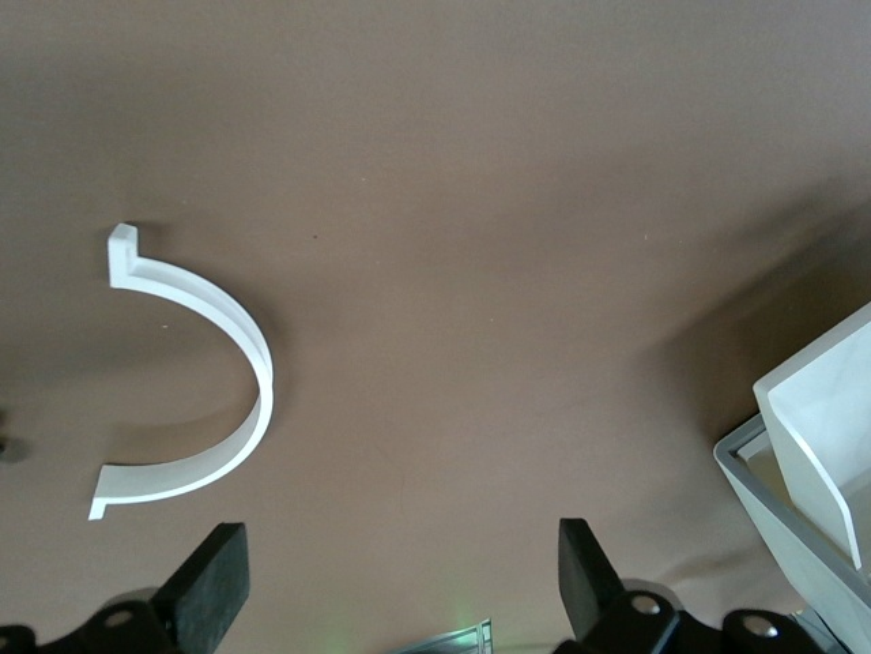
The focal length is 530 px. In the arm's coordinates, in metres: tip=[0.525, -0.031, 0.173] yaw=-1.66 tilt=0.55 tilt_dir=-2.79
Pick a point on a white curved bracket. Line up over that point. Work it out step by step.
White curved bracket: at (125, 484)
Spot straight below the gripper: (342, 278)
Gap right in the image ≈ -0.151 m
Gap up in the image ≈ -0.115 m
Image right, in the arm's axes = (cos(yaw), sin(yaw)) = (cos(-1.66), sin(-1.66)) = (-0.089, -0.996)
Image up, in the arm's axes = (-sin(yaw), cos(yaw)) = (0.996, -0.089)
Move = gap right × image right + gap up × image up = -0.151 × (-0.089, -0.996) + (-0.115) × (0.996, -0.089) = (-0.101, 0.161) m
New position = tip + move = (0.525, -0.031) + (-0.101, 0.161) = (0.424, 0.130) m
Length of the move = √((-0.101)² + 0.161²) = 0.190 m
Lined up before moving (within 0.02 m)? 0.190 ≥ 0.02, so no
